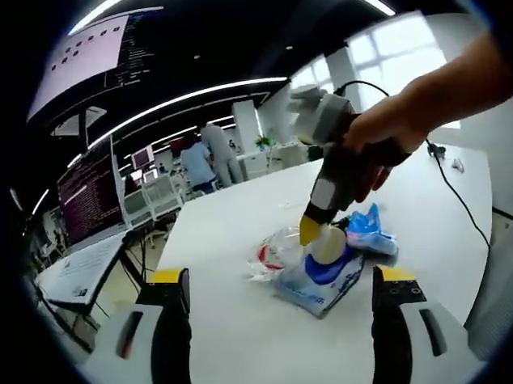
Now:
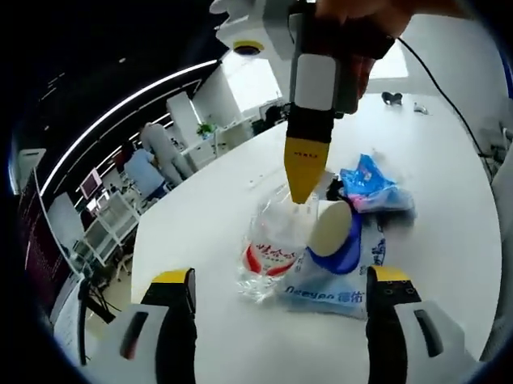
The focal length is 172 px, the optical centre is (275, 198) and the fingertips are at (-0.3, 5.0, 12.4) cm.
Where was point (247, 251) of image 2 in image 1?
[263, 248]
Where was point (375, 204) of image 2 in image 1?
[362, 243]
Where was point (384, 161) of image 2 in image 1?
[386, 212]
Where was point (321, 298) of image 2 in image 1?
[297, 293]
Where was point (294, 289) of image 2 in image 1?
[284, 283]
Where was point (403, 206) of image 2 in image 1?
[387, 251]
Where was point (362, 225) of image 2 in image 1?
[350, 256]
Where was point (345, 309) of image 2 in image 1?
[308, 304]
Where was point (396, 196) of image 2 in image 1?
[382, 242]
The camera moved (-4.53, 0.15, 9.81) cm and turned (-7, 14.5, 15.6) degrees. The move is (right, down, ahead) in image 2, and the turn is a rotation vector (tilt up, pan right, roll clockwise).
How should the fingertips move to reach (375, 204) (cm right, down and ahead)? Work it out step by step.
Same point in image 1: (362, 243)
Lens distortion: significant, but it mostly cancels in the depth
With the camera's turn undone = (362, 243) rotated by (7, -14.5, -15.6) degrees = (317, 202)
Shift in x = 317 - 375 = -58 px
Pixels from centre = 317 - 275 = 42 px
Depth = (focal length · move right - pixels from centre · move ahead) / shift = (172 · (-4.53) - 42 · 9.81) / (-58) = (-779.16 - 412.02) / (-58) = -1191.18 / (-58) = 20.5 cm
Right of the camera ≈ 13.4 cm
Down from the camera ≈ 0.9 cm
From the fingertips = (right, down, depth) - fingertips = (13.4, 0.9, 20.5) - (-0.3, 5.0, 12.4) = (13.7, -4.1, 8.1) cm
Between the fingers? no
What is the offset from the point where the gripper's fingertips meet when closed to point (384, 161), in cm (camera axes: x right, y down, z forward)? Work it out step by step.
Same point in image 1: (386, 212)
Lens distortion: significant, but it mostly cancels in the depth
With the camera's turn undone = (386, 212) rotated by (7, -14.5, -15.6) degrees = (330, 169)
Shift in x = 330 - 384 = -54 px
Pixels from centre = 330 - 275 = 55 px
Depth = (focal length · move right - pixels from centre · move ahead) / shift = (172 · (-4.53) - 55 · 9.81) / (-54) = (-779.16 - 539.55) / (-54) = -1318.71 / (-54) = 24.4 cm
Right of the camera ≈ 18.4 cm
Down from the camera ≈ -6.2 cm
From the fingertips = (right, down, depth) - fingertips = (18.4, -6.2, 24.4) - (-0.3, 5.0, 12.4) = (18.7, -11.2, 12.0) cm
Between the fingers? no
